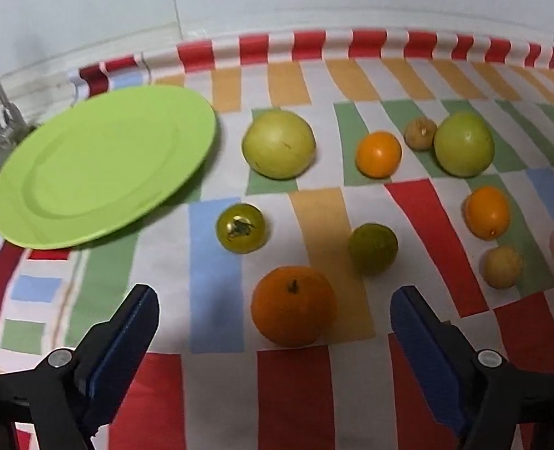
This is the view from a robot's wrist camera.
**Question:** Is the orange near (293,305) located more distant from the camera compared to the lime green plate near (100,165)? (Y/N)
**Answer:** N

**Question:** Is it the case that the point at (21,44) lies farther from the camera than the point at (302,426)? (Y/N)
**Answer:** Y

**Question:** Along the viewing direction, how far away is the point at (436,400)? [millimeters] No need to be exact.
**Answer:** about 72 mm

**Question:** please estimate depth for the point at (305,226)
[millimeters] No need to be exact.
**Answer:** about 216 mm

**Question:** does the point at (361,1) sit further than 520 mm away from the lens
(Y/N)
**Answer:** N

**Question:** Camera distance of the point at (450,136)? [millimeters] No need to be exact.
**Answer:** about 216 mm

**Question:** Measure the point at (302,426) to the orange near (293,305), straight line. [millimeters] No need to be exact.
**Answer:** about 60 mm

